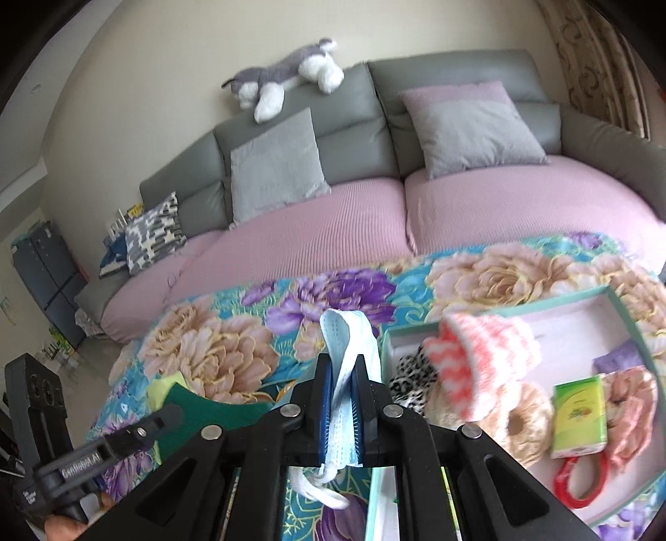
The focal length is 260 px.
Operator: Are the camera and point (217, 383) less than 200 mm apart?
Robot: No.
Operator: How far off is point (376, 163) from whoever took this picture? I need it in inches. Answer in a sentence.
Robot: Point (376, 163) sits 32.9 in from the camera.
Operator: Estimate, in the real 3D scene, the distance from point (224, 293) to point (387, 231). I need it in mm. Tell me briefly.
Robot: Straight-line distance, point (224, 293) to point (387, 231): 373 mm.
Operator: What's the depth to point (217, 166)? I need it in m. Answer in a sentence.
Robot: Seen from the camera, point (217, 166) lies at a depth of 1.072 m.
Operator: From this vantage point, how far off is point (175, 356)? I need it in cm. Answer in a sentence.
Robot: Seen from the camera, point (175, 356) lies at a depth of 39.2 cm.
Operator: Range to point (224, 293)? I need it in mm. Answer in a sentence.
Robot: The z-distance from the camera to point (224, 293) is 516 mm.
